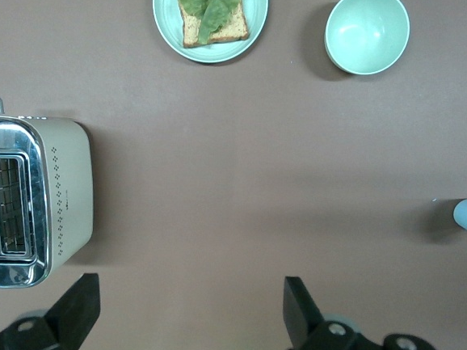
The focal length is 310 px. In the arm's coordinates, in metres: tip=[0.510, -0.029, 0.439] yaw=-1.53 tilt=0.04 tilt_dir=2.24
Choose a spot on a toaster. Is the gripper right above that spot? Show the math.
Toaster: pixel (32, 159)
Where the gripper would land: (213, 181)
Gap right in the picture ≈ -0.245 m
Gap up in the picture ≈ 0.059 m
Picture right, in the arm's axes = (cos(yaw), sin(yaw)) = (cos(-1.53), sin(-1.53)) = (0.041, -0.999)
Picture up, in the arm's axes = (-sin(yaw), cos(yaw)) = (0.999, 0.041)
Move = gap right × picture right + gap up × picture up = -0.245 × (0.041, -0.999) + 0.059 × (0.999, 0.041) = (0.049, 0.247) m
Goal = tip + move = (0.510, -0.029) + (0.049, 0.247) = (0.559, 0.218) m
Length of the move = √(0.049² + 0.247²) = 0.252 m
Lined up (within 0.02 m)? 0.252 ≥ 0.02, so no
